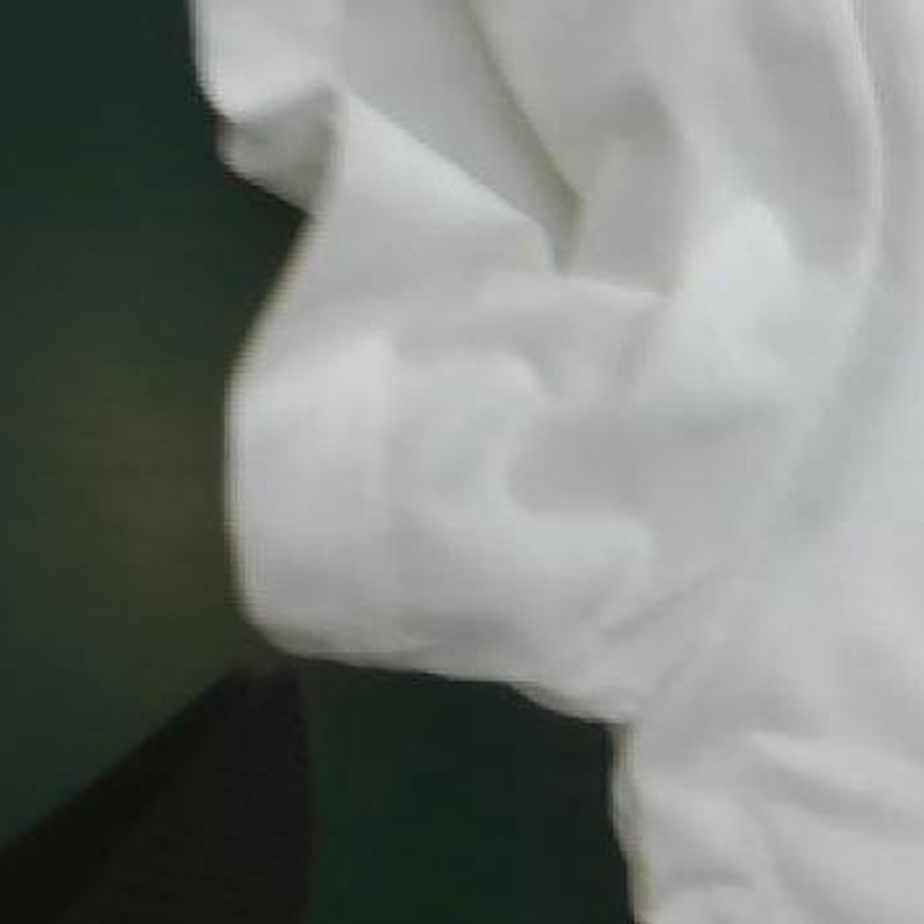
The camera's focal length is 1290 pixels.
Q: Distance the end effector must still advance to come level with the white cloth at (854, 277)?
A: Approx. 122 mm
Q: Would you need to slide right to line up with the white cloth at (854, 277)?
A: Yes
